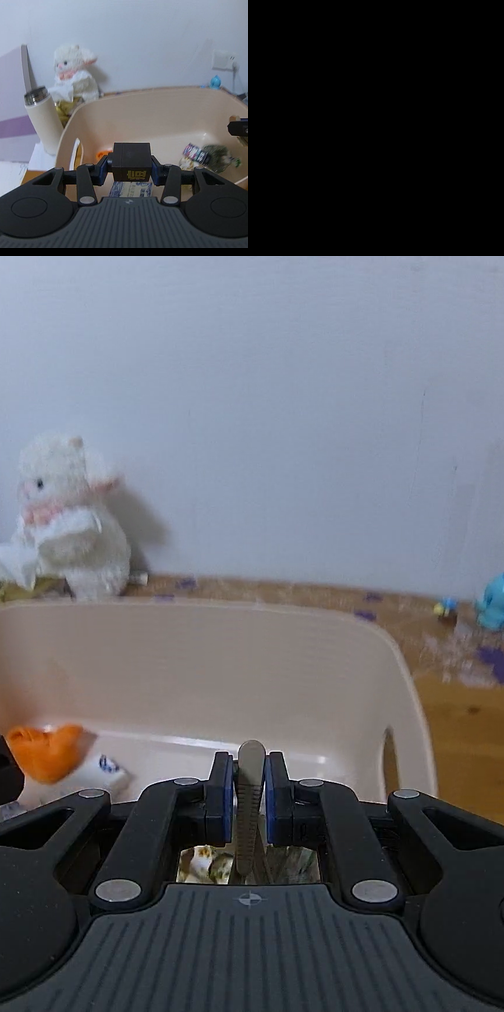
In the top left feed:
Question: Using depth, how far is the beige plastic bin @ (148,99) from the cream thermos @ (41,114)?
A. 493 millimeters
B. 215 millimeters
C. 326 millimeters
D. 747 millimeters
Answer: B. 215 millimeters

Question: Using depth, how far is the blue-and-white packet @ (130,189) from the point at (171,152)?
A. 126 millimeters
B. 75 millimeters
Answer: A. 126 millimeters

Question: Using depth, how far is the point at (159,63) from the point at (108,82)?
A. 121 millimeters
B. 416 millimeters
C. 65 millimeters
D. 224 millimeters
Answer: D. 224 millimeters

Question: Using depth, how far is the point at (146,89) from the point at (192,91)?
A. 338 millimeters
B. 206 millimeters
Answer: A. 338 millimeters

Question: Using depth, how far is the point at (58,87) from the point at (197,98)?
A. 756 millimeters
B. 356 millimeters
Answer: B. 356 millimeters

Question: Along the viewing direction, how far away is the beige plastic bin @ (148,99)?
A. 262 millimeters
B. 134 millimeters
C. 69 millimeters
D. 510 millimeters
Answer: A. 262 millimeters

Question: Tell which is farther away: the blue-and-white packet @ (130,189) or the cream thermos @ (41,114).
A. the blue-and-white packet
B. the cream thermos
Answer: B. the cream thermos

